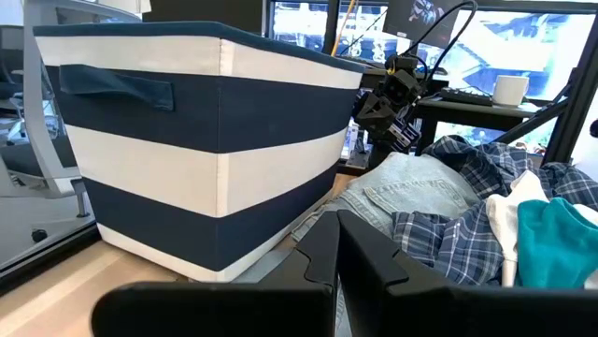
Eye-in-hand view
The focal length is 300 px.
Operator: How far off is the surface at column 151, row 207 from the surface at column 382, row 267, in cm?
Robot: 32.5 cm
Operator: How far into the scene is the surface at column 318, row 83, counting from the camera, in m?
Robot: 0.329 m
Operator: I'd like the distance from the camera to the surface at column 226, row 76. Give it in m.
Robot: 0.243 m
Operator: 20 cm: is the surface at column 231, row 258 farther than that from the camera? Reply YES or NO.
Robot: YES
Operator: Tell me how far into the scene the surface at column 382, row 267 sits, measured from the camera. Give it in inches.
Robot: 2.5 in
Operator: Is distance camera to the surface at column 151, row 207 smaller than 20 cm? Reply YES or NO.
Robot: NO
